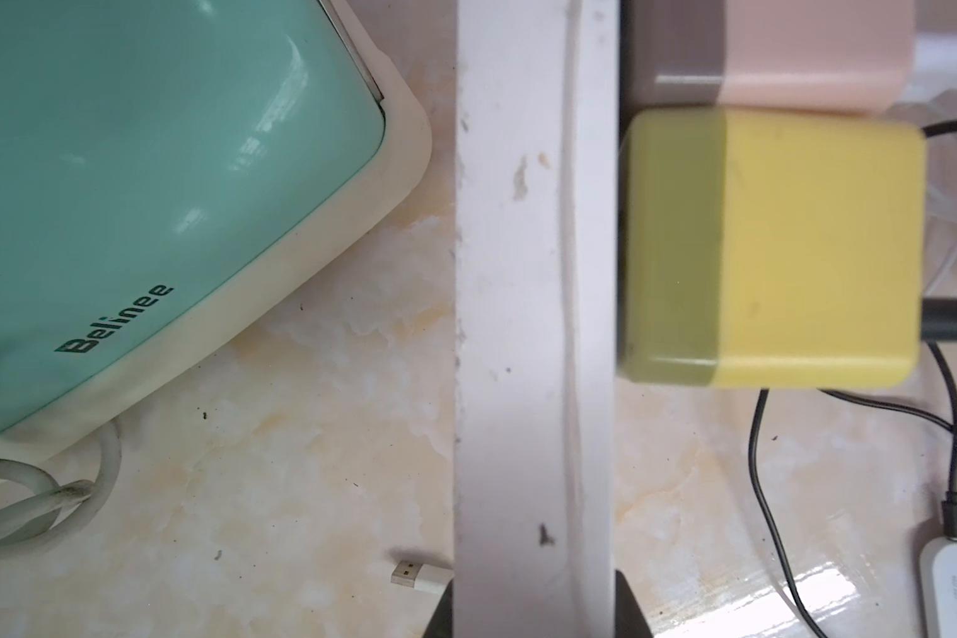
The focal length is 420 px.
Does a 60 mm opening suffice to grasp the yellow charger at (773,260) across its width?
Yes.
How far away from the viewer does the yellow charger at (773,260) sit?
0.062 m.
